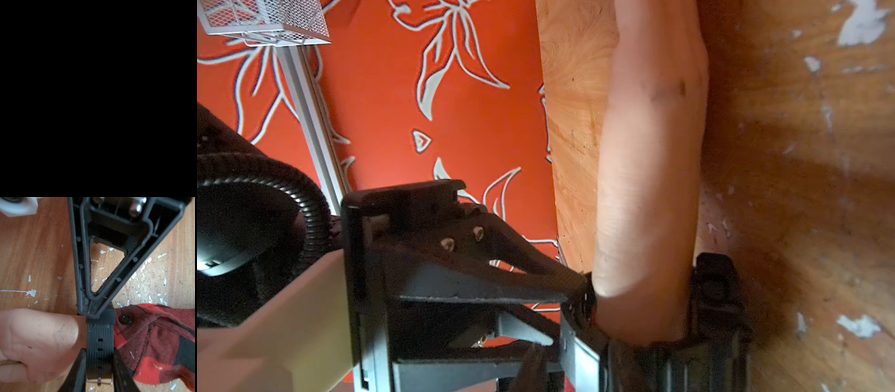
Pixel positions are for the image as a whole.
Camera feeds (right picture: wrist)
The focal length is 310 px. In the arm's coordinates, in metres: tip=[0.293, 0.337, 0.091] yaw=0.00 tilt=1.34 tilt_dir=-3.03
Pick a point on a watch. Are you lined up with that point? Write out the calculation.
Watch: at (713, 344)
Spot straight below the gripper: (678, 335)
Gap right in the image ≈ 0.005 m
Gap up in the image ≈ 0.001 m
Image right, in the arm's axes = (cos(yaw), sin(yaw)) = (cos(0.00), sin(0.00)) = (1.000, 0.000)
Image up, in the arm's axes = (-sin(yaw), cos(yaw)) = (0.000, 1.000)
Move = gap right × image right + gap up × image up = 0.005 × (1.000, 0.000) + 0.001 × (0.000, 1.000) = (0.005, 0.001) m
New position = tip + move = (0.293, 0.337) + (0.005, 0.001) = (0.298, 0.338) m
Length of the move = √(0.005² + 0.001²) = 0.005 m
Lined up (within 0.02 m)? 0.005 < 0.02, so yes
